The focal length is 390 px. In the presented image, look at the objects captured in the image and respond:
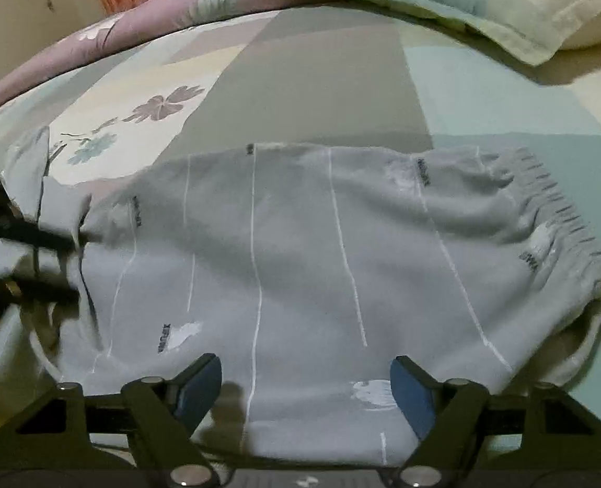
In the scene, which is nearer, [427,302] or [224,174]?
[427,302]

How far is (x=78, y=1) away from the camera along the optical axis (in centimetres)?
211.9

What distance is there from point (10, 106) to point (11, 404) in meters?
1.174

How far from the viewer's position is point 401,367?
0.387 feet

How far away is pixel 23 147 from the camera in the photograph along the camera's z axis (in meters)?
0.523

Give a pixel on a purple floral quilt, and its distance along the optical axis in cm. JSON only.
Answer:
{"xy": [122, 34], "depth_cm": 88.6}

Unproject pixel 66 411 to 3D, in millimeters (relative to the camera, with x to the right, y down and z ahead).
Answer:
(-52, 36, 69)

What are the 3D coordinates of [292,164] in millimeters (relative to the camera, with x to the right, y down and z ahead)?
(-5, -49, 238)

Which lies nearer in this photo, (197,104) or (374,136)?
(374,136)

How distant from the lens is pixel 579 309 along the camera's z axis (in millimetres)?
119

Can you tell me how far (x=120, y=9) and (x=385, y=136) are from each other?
9.165ft

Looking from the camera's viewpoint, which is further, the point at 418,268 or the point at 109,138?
the point at 109,138

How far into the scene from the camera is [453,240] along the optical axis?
187 mm

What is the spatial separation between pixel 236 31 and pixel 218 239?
0.647 m

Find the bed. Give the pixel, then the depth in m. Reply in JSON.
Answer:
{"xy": [556, 134], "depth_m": 0.264}

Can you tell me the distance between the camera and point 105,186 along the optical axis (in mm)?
340

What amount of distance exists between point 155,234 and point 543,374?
0.221m

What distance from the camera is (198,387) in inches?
4.32

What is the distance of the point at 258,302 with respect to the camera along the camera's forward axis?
19.7 centimetres
